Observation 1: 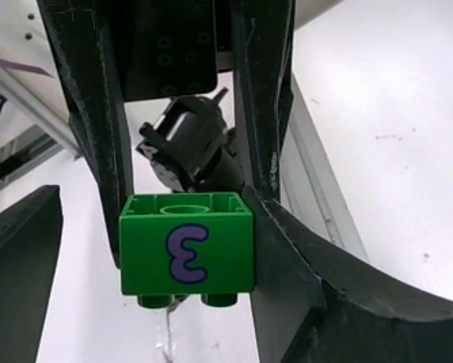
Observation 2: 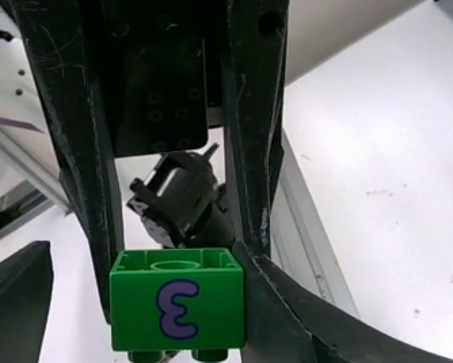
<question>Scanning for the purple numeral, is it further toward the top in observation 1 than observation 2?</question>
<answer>yes</answer>
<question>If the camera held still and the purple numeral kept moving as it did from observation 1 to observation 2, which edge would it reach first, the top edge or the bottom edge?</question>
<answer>the bottom edge</answer>
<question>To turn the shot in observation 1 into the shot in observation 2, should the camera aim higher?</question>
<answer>yes</answer>
